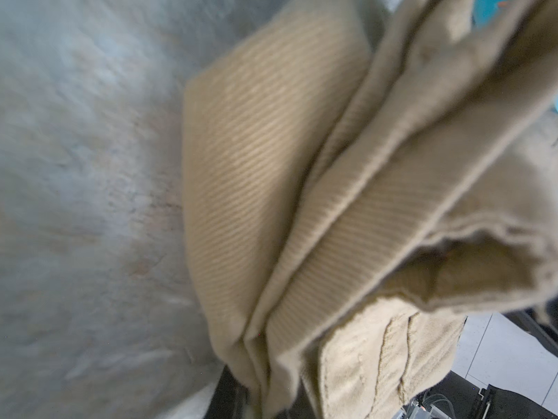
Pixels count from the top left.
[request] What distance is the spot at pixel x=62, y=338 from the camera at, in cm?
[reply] 5.1 centimetres
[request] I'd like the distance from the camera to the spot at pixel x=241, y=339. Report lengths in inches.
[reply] 2.9 inches
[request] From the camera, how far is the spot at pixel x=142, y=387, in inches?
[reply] 2.6 inches
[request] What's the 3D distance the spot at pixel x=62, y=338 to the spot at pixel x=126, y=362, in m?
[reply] 0.018 metres
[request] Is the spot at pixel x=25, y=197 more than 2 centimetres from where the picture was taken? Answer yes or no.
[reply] yes
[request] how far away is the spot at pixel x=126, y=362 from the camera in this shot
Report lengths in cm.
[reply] 6.2 centimetres
